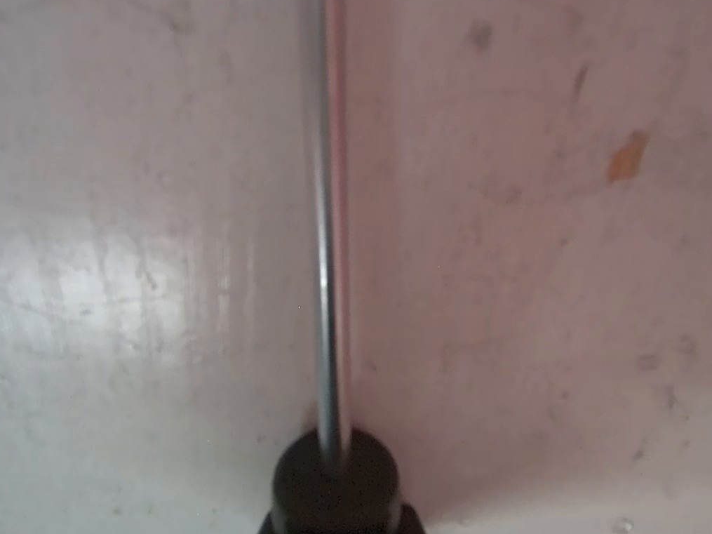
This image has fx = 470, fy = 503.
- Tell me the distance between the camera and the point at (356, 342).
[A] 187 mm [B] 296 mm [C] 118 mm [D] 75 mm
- D
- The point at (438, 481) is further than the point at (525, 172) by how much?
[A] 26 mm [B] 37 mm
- A
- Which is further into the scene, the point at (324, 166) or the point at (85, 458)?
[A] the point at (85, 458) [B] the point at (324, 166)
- A
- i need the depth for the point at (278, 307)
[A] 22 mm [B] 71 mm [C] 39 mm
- B
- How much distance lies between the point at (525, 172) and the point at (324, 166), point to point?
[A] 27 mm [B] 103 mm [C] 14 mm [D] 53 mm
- A
